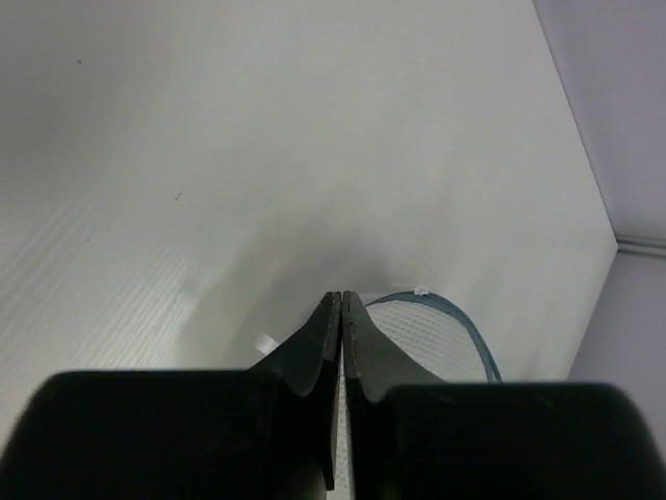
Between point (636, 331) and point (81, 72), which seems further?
point (636, 331)

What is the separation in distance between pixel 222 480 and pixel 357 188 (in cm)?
32.0

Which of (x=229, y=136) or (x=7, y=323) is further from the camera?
(x=229, y=136)

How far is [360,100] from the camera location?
32.7 centimetres

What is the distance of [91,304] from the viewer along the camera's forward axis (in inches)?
9.06

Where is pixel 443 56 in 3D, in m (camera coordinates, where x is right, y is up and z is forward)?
(0.100, 0.183, 0.382)

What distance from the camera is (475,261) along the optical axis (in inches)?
18.67

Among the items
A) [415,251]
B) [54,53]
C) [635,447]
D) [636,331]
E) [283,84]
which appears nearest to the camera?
[635,447]

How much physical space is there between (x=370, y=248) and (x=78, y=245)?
0.730ft

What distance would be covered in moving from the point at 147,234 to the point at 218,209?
47 millimetres

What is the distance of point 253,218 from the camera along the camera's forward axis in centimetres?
28.5

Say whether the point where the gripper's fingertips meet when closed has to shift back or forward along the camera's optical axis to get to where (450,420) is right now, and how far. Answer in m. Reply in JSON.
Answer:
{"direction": "back", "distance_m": 0.118}

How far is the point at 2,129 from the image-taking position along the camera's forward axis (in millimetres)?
194

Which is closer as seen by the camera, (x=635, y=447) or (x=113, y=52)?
(x=635, y=447)

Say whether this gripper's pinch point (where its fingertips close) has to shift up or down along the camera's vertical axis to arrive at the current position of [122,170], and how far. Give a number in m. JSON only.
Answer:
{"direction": "up", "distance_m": 0.065}

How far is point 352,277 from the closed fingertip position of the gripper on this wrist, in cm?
20.6

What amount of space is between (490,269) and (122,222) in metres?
0.41

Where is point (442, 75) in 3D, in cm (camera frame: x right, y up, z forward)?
(9.9, 16.7, 38.5)

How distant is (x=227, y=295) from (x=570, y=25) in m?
0.52

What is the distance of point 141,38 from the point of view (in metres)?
0.22

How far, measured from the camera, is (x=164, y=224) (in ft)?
0.81

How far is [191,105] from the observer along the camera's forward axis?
0.808 feet

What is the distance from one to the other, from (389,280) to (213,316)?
0.564ft

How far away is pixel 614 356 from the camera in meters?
0.73

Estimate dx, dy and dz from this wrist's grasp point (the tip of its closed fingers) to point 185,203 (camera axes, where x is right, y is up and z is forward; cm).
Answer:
(-9.7, 4.9, 10.5)

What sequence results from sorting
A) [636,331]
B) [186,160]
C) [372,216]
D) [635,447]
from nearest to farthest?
[635,447] < [186,160] < [372,216] < [636,331]

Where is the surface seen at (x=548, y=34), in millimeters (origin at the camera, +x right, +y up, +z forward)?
(261, 267, 498)
